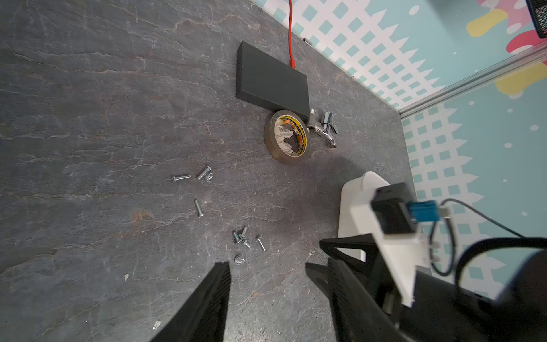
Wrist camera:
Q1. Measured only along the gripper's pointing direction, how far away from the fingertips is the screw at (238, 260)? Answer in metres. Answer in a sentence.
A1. The forward offset of the screw at (238, 260) from the gripper's fingertips along the approach axis is 0.12m.

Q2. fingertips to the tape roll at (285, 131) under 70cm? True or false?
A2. true

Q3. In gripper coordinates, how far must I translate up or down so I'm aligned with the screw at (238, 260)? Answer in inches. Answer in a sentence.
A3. The up/down move of the end effector in its own frame that lines it up with the screw at (238, 260) is 6in down.

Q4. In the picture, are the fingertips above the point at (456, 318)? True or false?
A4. True.

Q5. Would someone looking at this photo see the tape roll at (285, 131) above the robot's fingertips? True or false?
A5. True.

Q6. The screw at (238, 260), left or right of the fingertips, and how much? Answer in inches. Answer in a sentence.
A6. Compared with the fingertips, the screw at (238, 260) sits off to the side by 2in to the left.

